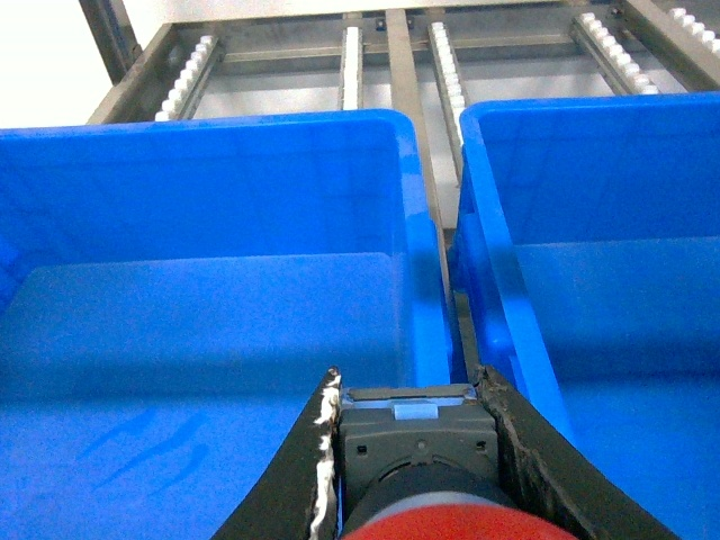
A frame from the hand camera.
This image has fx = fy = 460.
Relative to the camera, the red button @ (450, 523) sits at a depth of 5.7 centimeters.
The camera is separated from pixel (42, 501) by 33.2 centimeters.
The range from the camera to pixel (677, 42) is 76.2 centimeters.
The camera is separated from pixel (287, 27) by 89.0 centimeters.
